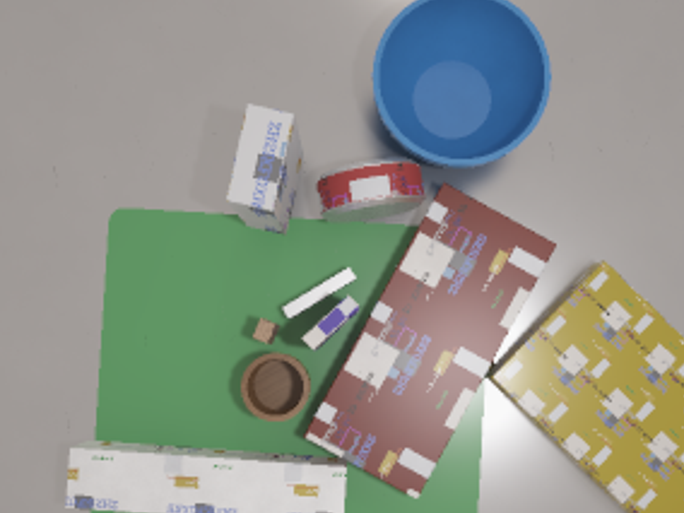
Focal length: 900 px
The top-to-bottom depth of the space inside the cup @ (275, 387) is 4.6 centimeters.
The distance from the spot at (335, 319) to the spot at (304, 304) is 8.0 centimeters.
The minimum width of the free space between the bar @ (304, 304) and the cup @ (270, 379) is 2.9 centimeters.
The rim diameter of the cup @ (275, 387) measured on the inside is 4.5 centimeters.
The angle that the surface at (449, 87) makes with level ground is 0°.
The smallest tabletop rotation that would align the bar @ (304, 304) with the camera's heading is 62°.
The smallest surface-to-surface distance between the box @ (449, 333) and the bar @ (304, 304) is 2.5 centimeters.
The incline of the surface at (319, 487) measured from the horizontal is 0°.
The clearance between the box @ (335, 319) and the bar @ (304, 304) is 1.2 centimeters.
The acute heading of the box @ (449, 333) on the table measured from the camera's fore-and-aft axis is 32°.
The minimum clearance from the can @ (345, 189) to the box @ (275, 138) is 1.9 centimeters.
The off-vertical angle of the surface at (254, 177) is 90°.
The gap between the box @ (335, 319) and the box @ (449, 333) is 1.0 centimeters.
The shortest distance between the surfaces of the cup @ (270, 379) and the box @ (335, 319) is 1.6 centimeters.
